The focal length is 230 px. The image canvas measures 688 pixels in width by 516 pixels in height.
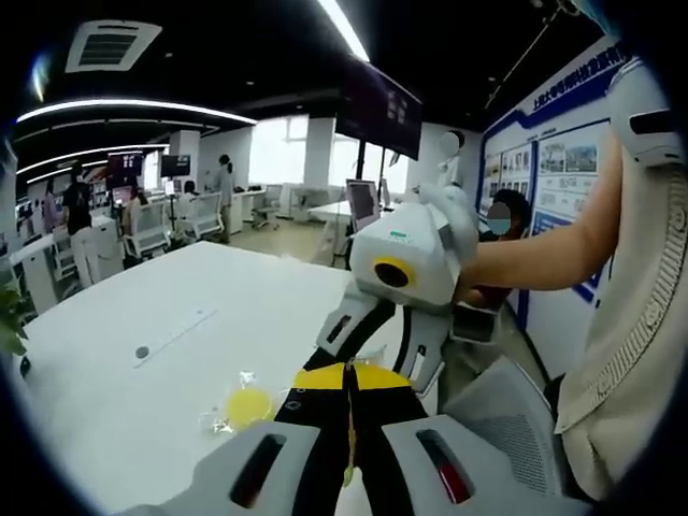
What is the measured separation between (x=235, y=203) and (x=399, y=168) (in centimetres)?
337.0

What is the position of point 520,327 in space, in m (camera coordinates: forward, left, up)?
(1.767, -1.783, -0.718)

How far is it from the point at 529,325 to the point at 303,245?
334.8 centimetres

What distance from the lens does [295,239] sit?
4.001 metres

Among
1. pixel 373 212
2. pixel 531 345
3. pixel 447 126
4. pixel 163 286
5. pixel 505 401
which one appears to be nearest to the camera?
pixel 505 401

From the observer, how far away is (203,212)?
2565 millimetres

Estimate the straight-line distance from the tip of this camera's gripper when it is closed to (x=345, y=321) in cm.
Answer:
5.0

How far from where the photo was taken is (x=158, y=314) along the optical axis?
18.16 inches

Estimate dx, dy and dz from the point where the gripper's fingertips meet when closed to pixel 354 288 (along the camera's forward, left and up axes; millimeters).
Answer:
(62, -8, 25)

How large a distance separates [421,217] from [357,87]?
83.6 cm

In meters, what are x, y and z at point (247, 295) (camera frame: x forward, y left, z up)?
(0.647, 0.309, -0.115)

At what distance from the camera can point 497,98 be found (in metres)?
2.332

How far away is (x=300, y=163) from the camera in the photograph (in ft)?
16.430

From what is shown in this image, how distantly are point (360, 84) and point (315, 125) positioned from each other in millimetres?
4760

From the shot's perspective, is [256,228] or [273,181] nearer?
[256,228]

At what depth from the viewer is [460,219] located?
12.8cm

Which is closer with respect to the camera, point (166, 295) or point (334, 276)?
point (166, 295)

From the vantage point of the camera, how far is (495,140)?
2.861 m

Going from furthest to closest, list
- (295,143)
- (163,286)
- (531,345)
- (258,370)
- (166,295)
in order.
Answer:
(295,143), (531,345), (163,286), (166,295), (258,370)

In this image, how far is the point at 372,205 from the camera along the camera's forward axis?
44.19 inches

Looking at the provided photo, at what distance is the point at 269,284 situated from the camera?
0.730 metres

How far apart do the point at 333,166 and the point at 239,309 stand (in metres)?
4.849

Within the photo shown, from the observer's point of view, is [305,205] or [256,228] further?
[305,205]

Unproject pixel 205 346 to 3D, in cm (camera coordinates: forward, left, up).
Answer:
(40.8, 31.8, -19.9)

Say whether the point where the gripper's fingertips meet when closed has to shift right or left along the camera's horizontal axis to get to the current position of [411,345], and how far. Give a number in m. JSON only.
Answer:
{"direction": "right", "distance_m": 0.050}

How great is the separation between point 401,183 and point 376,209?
372.1 cm

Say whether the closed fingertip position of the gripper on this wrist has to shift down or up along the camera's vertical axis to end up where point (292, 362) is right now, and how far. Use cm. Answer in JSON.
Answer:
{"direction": "down", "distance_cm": 16.4}
